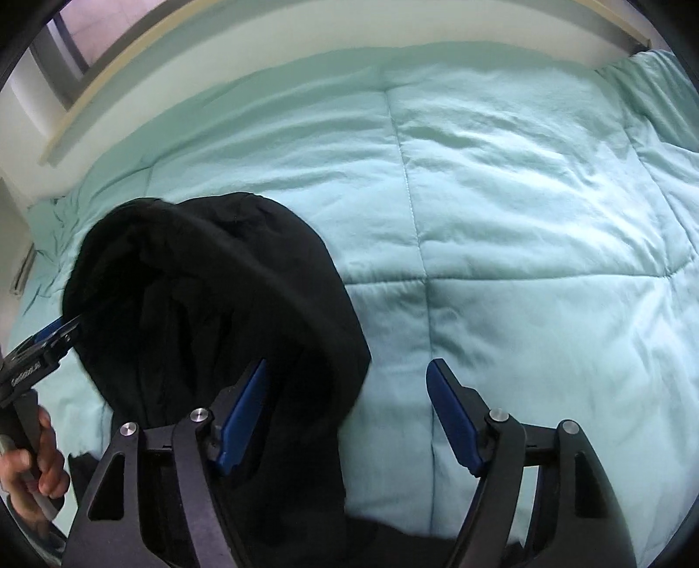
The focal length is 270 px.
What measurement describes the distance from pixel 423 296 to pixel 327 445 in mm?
98

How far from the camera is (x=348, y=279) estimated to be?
160 mm

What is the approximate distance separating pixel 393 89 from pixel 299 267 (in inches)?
7.33

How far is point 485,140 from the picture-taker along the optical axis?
0.17 m

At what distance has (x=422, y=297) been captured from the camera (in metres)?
0.15

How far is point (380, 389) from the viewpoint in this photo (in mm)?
135

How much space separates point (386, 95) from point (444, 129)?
0.06 meters

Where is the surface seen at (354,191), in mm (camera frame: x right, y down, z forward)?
(5, -70, 183)

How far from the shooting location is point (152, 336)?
166mm

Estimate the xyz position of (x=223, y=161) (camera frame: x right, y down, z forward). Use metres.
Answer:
(-0.119, -0.123, 0.218)

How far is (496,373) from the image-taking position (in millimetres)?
125

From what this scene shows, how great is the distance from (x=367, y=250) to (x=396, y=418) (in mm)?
100

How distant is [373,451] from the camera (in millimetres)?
123

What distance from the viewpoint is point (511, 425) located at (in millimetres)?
61

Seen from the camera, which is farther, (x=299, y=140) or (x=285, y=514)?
(x=299, y=140)

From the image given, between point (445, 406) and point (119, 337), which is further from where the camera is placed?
point (119, 337)

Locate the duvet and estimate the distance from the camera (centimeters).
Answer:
(524, 218), 14.9 centimeters

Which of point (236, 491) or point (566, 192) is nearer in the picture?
point (236, 491)
